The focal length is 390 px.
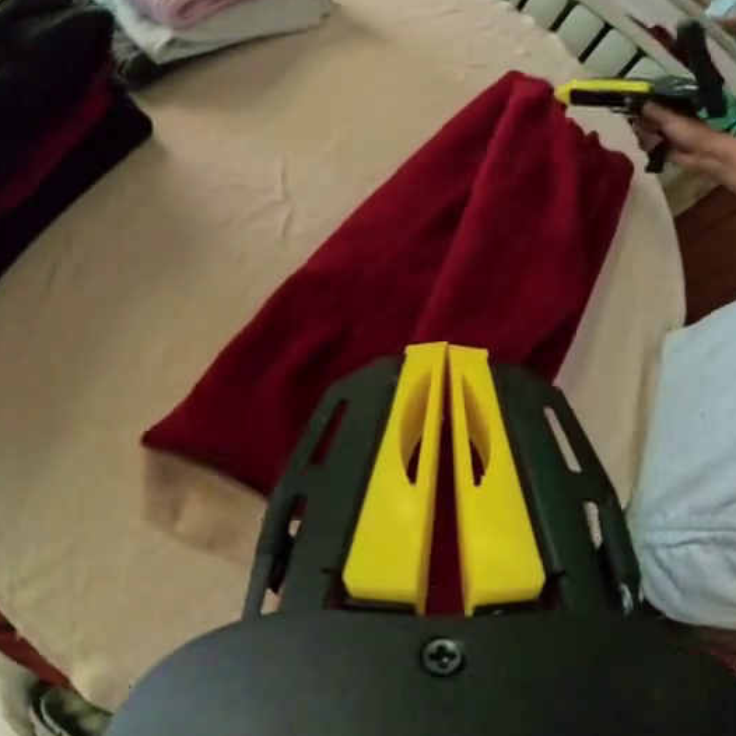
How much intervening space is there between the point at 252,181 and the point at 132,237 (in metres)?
0.133

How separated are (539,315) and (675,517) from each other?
27.0 centimetres

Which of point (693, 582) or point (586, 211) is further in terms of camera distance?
point (586, 211)

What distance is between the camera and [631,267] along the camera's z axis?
0.455 meters

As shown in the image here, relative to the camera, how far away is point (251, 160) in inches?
14.98

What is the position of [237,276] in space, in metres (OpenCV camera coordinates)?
(-0.121, -0.081, 0.344)

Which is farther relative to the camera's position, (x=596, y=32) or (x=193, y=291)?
(x=596, y=32)

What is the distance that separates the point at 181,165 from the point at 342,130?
189mm

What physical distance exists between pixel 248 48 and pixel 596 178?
53.4 centimetres

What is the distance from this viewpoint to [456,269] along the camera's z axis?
35.4 cm

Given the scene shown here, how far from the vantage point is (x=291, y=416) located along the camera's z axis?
308 millimetres

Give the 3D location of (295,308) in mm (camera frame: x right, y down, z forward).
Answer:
(-61, -49, 322)

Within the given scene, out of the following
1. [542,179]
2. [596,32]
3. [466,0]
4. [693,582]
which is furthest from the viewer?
[596,32]

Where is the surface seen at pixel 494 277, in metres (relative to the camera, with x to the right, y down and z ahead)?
(0.123, -0.089, 0.362)

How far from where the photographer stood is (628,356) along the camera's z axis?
414 millimetres

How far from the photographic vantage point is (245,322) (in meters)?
0.335

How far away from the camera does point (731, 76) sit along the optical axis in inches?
25.08

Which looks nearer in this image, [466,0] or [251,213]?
[251,213]

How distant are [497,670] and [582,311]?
1.396ft

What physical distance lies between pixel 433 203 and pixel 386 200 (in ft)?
0.163

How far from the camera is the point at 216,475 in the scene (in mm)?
284

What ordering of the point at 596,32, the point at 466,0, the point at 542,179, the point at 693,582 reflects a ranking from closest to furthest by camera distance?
the point at 693,582 → the point at 542,179 → the point at 466,0 → the point at 596,32

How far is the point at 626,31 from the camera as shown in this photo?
2.542 ft
